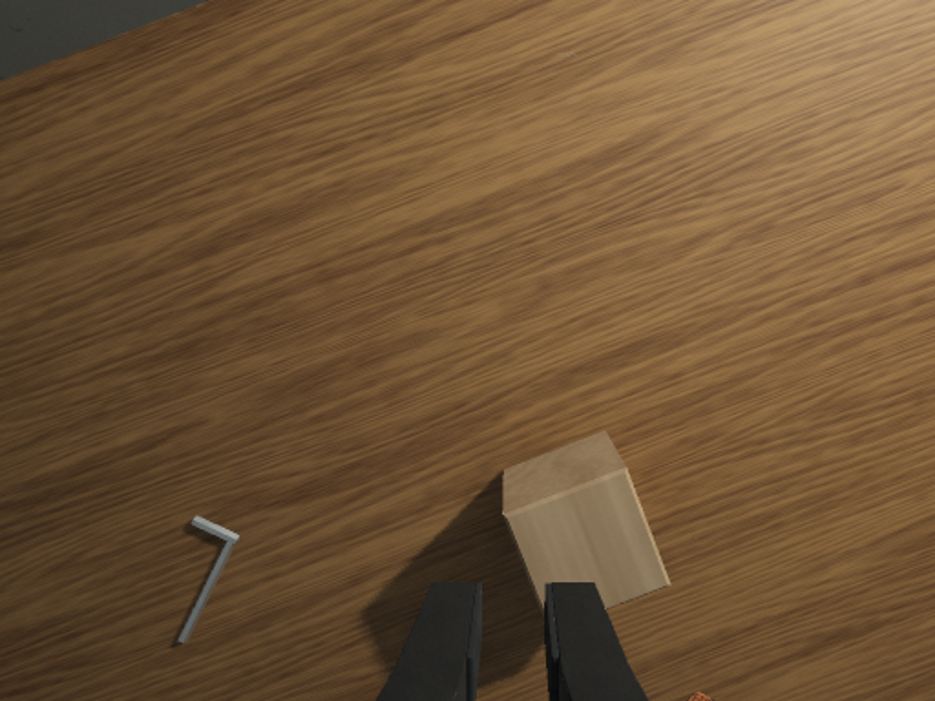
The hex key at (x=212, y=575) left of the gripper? yep
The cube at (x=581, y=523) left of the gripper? nope
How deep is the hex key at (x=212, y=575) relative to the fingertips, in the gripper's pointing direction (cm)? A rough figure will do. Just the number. 11
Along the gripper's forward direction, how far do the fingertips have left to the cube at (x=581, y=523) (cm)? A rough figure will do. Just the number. 7
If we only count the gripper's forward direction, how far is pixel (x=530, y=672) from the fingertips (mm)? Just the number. 116
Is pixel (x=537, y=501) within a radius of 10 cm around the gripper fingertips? yep
